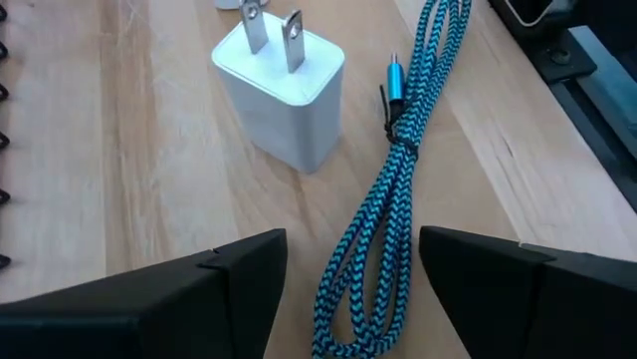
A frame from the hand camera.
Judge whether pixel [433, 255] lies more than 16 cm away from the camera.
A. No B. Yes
A
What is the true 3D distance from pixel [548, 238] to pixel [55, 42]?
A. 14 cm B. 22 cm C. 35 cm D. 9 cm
B
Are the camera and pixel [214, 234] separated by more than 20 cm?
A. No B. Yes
A
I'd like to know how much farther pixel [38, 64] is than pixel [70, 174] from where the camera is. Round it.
2 cm
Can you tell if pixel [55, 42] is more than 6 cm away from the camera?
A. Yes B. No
A
